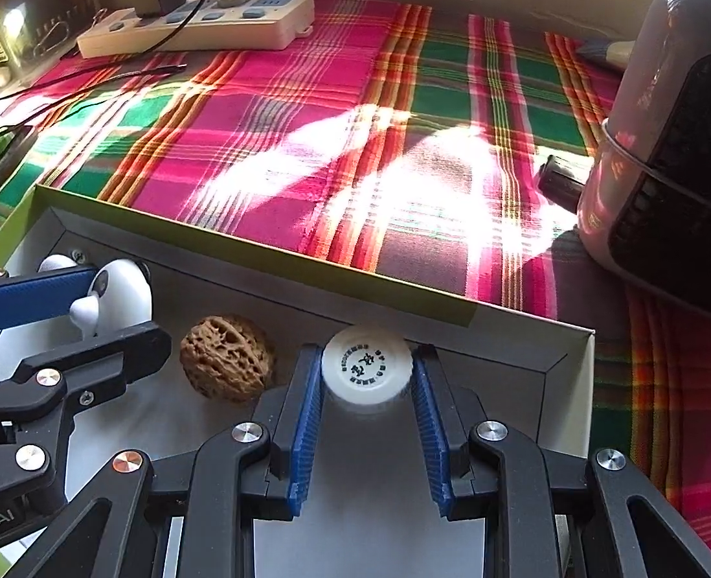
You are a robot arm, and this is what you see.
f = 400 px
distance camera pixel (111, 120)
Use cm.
22.3 centimeters or so.
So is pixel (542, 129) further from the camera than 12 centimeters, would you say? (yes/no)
Yes
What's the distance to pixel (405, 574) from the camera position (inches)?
It's roughly 3.9 inches from the lens.
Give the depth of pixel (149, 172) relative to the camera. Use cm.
It's 19.1 centimeters away.
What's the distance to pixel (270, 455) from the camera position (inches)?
The depth is 3.1 inches.
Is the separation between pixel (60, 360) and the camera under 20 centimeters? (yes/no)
Yes
